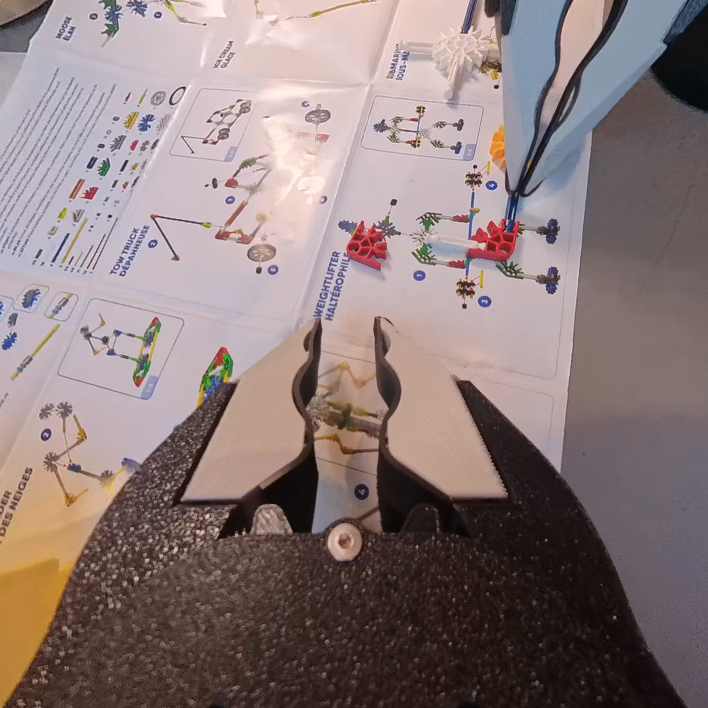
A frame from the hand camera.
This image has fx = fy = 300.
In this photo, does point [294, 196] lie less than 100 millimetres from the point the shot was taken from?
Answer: No
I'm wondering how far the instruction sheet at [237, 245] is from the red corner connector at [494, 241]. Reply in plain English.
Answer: Just about 158 millimetres.
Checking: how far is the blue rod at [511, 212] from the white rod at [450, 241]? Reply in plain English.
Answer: Around 38 millimetres, point to point.
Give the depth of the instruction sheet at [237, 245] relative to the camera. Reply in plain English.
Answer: Depth: 192 millimetres.
